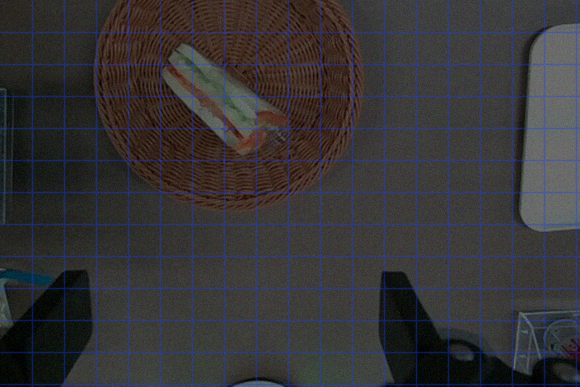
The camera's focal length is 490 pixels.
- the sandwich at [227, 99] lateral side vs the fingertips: left
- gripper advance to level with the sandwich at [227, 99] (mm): 341
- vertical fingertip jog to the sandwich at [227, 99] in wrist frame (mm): up: 18
